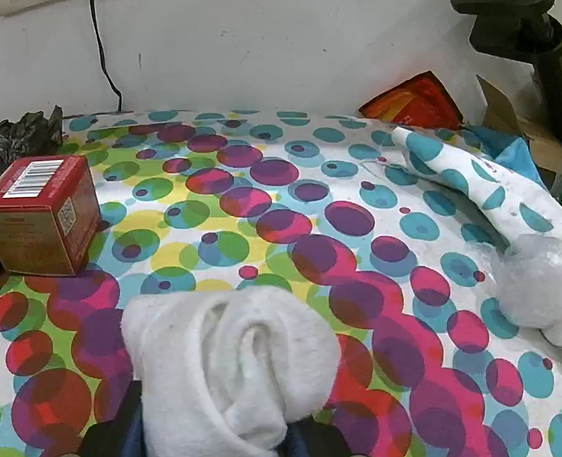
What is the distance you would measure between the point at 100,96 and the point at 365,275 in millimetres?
268

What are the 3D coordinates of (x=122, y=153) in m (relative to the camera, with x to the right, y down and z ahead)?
(-0.110, -0.056, 0.248)

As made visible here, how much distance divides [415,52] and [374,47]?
0.122 ft

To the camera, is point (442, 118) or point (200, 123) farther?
point (442, 118)

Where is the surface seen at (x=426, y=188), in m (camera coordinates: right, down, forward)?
(0.097, -0.028, 0.236)

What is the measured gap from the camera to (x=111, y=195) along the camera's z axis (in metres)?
0.210

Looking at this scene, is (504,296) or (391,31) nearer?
(504,296)

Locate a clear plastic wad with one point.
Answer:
(552, 296)

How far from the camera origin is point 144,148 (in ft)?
0.834

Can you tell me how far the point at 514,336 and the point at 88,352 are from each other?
0.631 feet

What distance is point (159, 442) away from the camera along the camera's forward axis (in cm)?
7.8

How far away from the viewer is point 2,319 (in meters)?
0.135

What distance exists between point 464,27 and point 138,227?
0.309 m

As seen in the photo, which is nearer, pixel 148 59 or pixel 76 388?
pixel 76 388

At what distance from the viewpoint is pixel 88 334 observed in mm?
136

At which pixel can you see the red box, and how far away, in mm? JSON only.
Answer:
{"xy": [39, 228], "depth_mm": 138}

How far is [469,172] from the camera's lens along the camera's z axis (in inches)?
7.86

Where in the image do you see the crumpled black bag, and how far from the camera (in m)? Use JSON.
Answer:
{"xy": [8, 154], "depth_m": 0.170}

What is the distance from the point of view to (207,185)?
0.723ft

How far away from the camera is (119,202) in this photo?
204 mm
